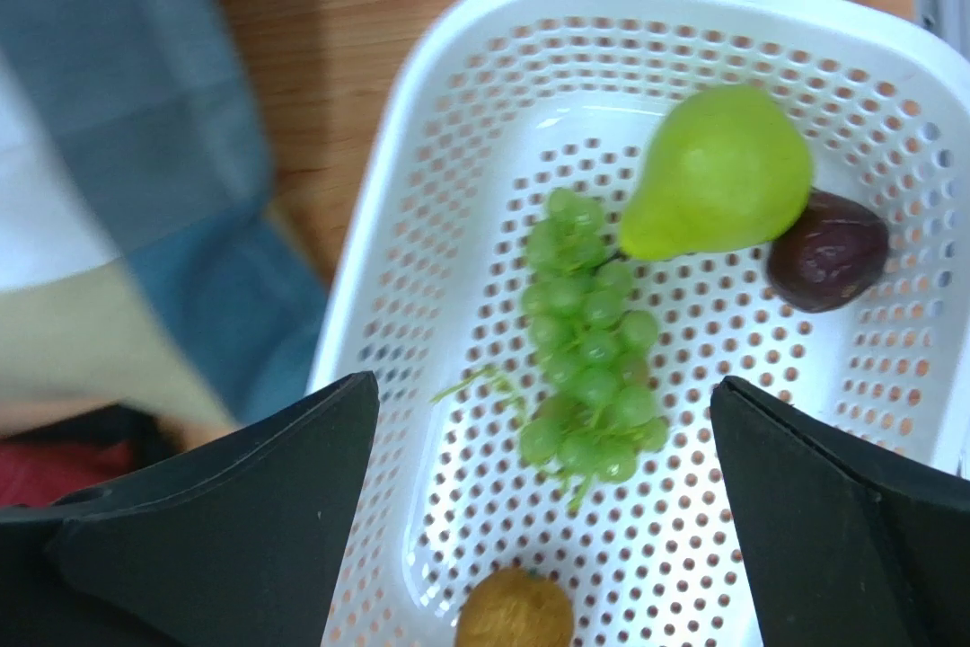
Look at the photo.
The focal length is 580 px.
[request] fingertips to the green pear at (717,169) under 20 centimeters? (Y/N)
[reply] Y
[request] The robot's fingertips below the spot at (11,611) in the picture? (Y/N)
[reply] N
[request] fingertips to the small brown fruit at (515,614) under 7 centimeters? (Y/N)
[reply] N
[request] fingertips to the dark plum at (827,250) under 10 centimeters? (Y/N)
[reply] N
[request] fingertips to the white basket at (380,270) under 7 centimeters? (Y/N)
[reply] N
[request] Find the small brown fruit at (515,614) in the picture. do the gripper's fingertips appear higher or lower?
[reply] higher
